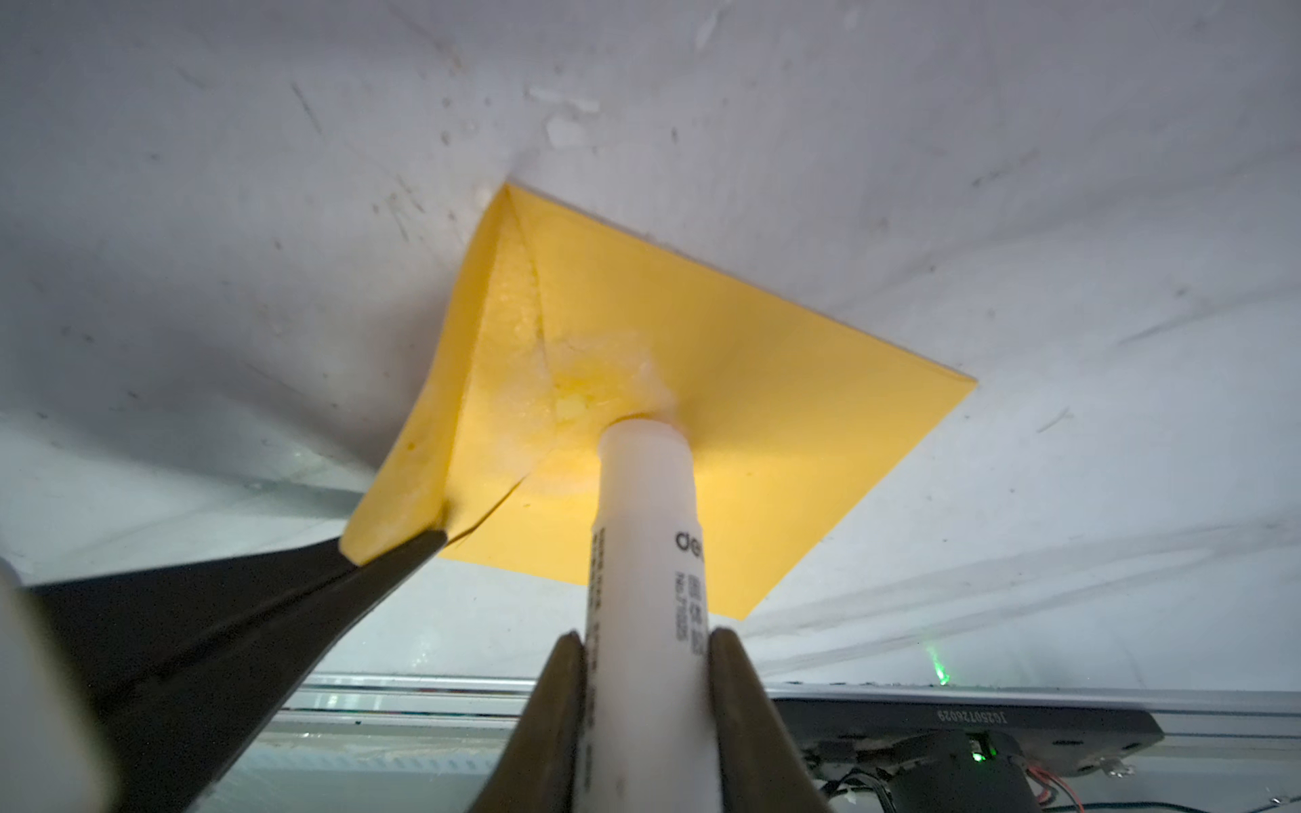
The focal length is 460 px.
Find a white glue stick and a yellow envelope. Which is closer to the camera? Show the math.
White glue stick: pixel (648, 743), depth ≈ 7.0 cm
Yellow envelope: pixel (593, 328), depth ≈ 9.8 cm
Depths: 7.0 < 9.8
Closer to the camera: white glue stick
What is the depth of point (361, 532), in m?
0.10
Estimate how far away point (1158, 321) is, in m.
0.10
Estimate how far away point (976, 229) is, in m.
0.09
